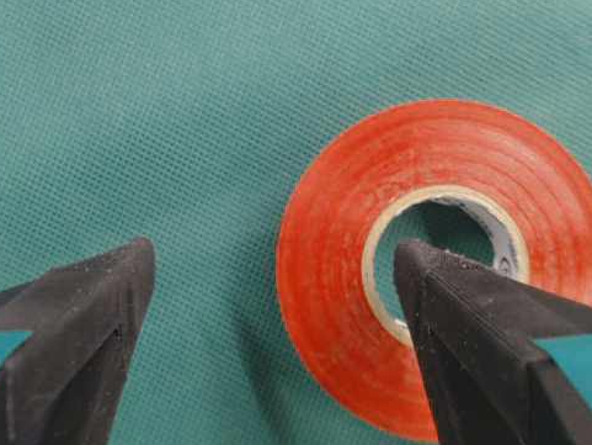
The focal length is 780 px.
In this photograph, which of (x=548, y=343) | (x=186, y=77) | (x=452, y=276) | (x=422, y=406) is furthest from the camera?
(x=186, y=77)

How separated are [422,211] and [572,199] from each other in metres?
0.034

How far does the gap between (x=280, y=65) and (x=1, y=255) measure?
82 millimetres

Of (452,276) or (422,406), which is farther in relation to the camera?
(422,406)

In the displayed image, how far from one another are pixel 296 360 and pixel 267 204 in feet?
0.125

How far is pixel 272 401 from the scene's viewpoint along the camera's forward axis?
0.625 ft

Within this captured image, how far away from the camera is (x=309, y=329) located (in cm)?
17.2

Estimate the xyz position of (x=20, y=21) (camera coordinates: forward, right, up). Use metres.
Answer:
(0.191, -0.067, 0.049)

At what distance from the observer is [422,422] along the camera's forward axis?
17.1cm

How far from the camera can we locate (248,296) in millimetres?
191

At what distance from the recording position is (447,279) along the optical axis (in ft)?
0.442

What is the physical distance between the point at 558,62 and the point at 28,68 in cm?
12.8

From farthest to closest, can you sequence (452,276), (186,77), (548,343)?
(186,77), (452,276), (548,343)

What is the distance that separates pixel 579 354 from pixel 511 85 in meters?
0.107

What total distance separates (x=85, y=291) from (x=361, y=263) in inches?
2.64

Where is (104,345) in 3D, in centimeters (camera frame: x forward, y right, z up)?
(14.1, -3.4, -2.2)

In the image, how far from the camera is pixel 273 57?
0.633 ft

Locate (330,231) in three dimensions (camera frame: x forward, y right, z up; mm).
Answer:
(172, 8, -2)

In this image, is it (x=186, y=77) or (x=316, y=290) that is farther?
(x=186, y=77)

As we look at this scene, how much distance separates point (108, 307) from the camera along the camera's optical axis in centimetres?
13.5

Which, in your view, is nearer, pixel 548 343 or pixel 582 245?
pixel 548 343

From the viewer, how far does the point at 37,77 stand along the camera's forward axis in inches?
7.51

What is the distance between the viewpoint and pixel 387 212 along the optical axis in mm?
174
